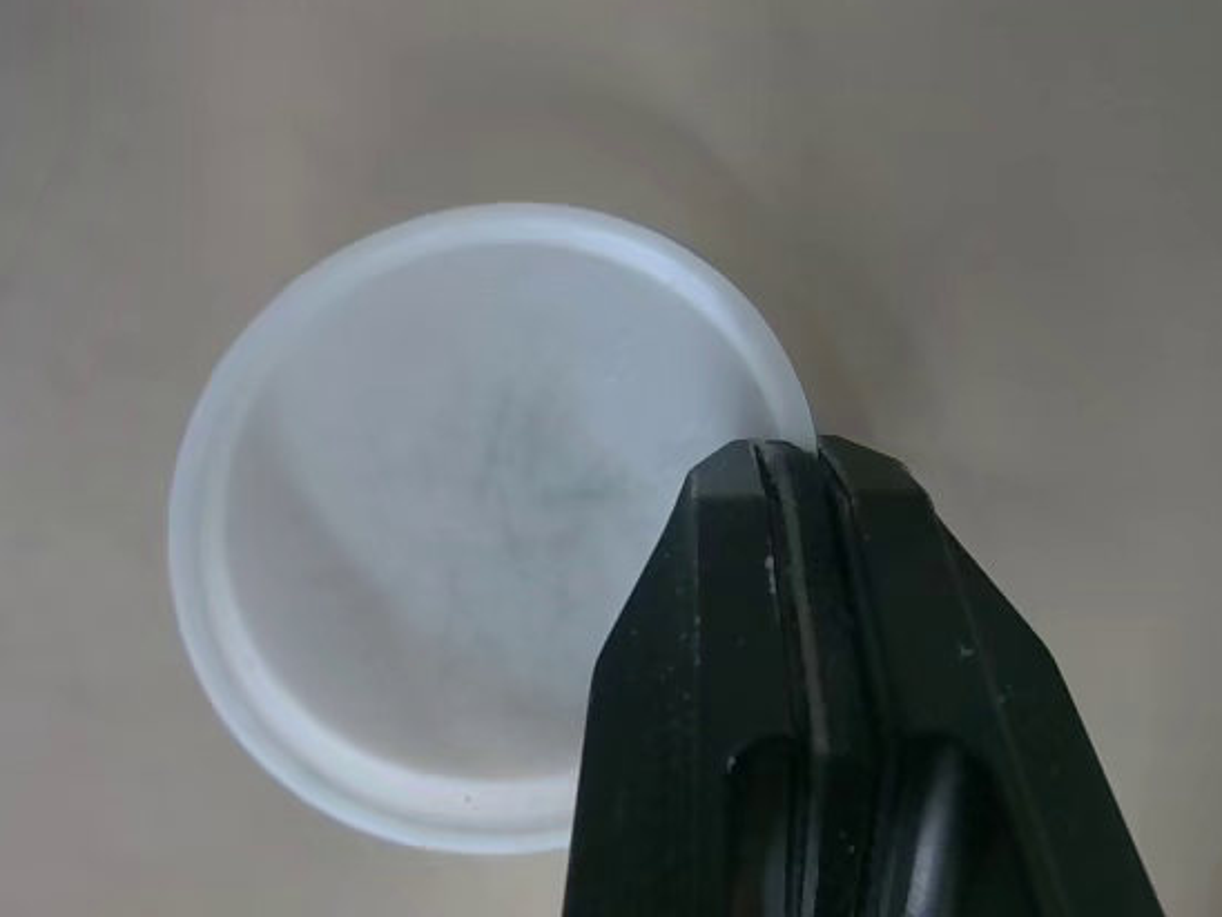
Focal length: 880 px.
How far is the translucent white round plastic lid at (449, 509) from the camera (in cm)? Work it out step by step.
True size ≈ 6.9 cm
Opposite edges: (282, 780), (627, 224)
Size in the image = sqrt((627 - 282)^2 + (780 - 224)^2) = 654 px
Depth = focal length * true size / size in the image = 880 * 6.9 / 654 = 9.3 cm
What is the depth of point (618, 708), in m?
0.062
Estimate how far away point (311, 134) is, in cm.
9.7
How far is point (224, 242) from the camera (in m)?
0.099
